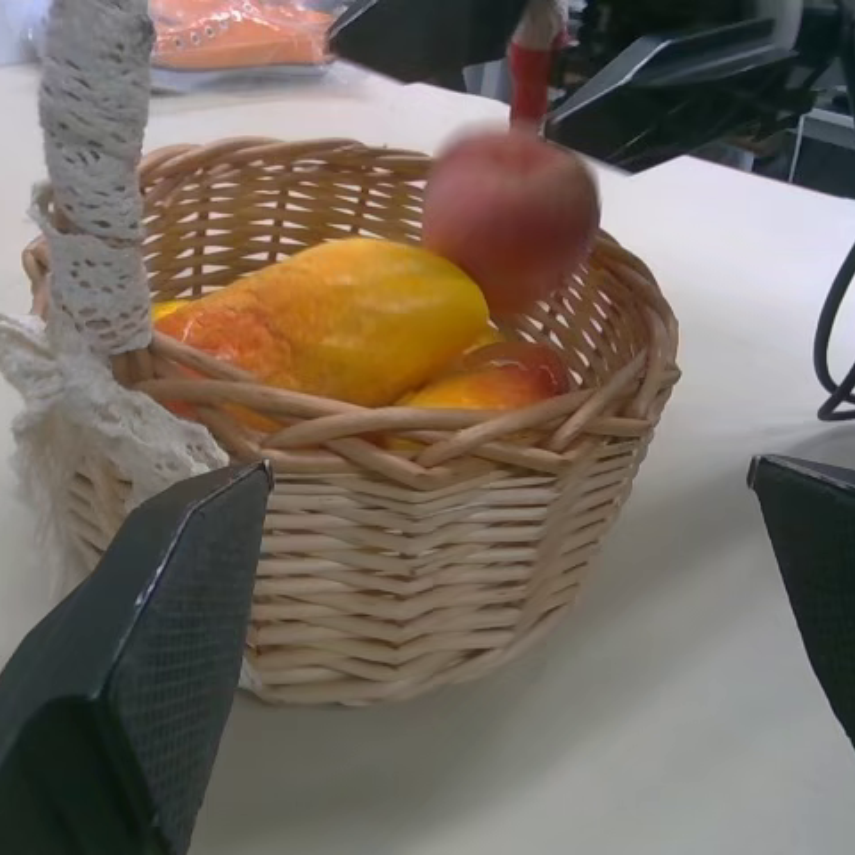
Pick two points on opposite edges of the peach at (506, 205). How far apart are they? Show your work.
True span ≈ 6.0 cm
Edge pixels: (446, 147), (572, 270)
Apparent span = √((572 - 446)² + (270 - 147)²) = 176 px
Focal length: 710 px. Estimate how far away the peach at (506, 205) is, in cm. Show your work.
Distance = focal length · true span / apparent span = 710 · 6.0 / 176 = 24.2 cm
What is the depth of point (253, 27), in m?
0.66
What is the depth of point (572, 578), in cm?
21.0
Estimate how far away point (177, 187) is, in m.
0.25
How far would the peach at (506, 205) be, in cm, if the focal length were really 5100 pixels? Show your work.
Distance = focal length · true span / apparent span = 5100 · 6.0 / 176 = 173.9 cm
